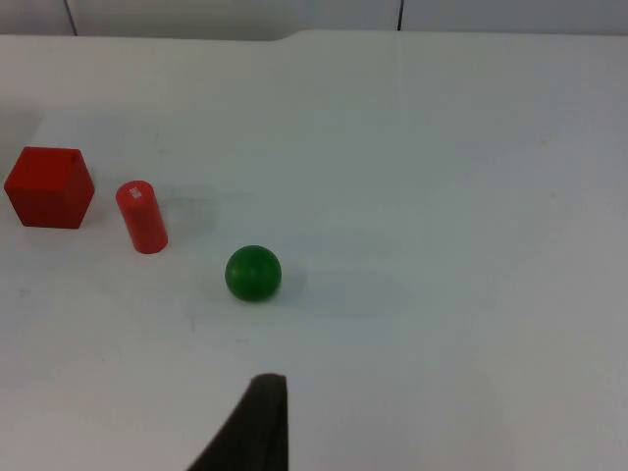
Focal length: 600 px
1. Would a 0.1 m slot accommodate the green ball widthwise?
yep
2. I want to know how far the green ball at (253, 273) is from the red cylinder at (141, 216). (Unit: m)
The real-world distance between the green ball and the red cylinder is approximately 0.101 m.
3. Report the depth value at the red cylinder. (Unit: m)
The red cylinder is at a depth of 0.469 m.
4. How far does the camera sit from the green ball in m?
By my estimate, the green ball is 0.450 m from the camera.
